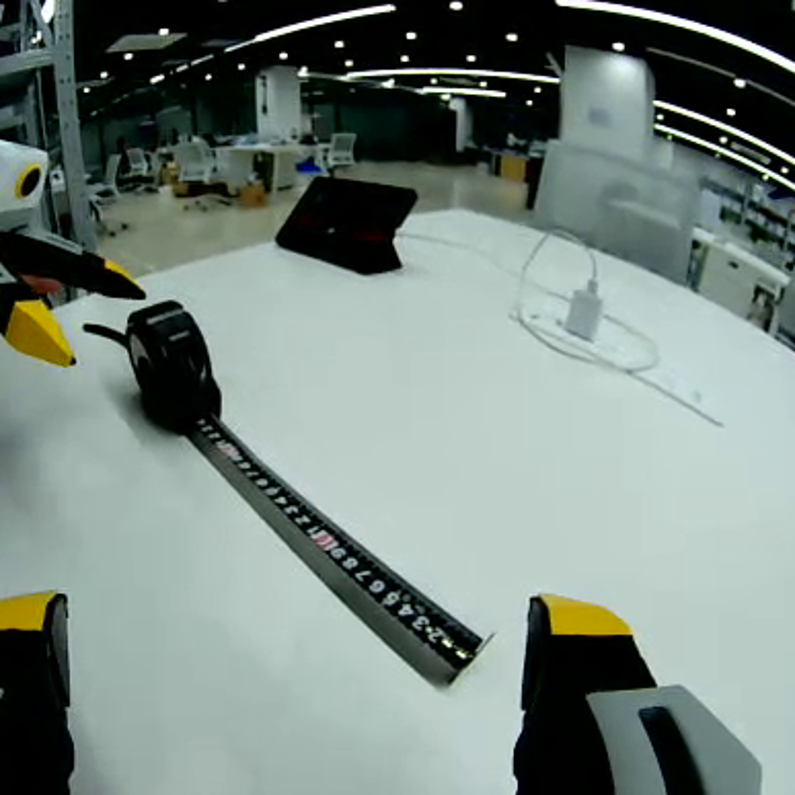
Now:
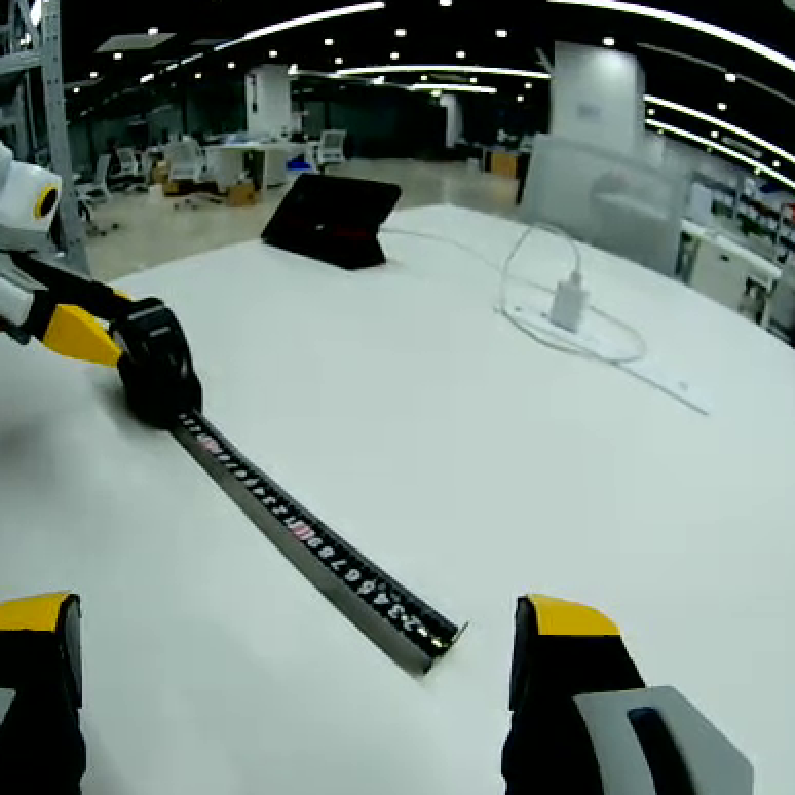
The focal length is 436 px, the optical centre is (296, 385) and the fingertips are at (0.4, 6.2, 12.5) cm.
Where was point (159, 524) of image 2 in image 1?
[176, 532]
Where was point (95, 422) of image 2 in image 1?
[110, 425]
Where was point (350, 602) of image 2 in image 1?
[374, 614]
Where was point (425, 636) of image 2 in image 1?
[449, 648]
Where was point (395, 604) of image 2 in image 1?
[420, 616]
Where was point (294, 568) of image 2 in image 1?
[318, 578]
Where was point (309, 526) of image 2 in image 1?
[332, 537]
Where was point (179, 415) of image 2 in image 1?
[198, 421]
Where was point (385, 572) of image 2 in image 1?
[409, 583]
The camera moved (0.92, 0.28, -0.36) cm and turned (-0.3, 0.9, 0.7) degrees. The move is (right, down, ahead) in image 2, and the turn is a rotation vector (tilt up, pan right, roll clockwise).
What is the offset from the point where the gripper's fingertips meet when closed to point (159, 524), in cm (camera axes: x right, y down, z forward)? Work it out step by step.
Match in image 1: (176, 532)
Lens distortion: too large to triangulate
Depth ~ 24.3 cm
Right of the camera ~ -8.3 cm
Down from the camera ~ 8.4 cm
Offset = (right, down, depth) - fingertips = (-8.3, 8.4, 24.3) - (0.4, 6.2, 12.5) = (-8.7, 2.2, 11.8) cm
Between the fingers? no
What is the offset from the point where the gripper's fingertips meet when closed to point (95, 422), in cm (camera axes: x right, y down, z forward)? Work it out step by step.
Match in image 1: (110, 425)
Lens distortion: too large to triangulate
Depth ~ 32.4 cm
Right of the camera ~ -16.2 cm
Down from the camera ~ 3.0 cm
Offset = (right, down, depth) - fingertips = (-16.2, 3.0, 32.4) - (0.4, 6.2, 12.5) = (-16.6, -3.2, 19.9) cm
Between the fingers? no
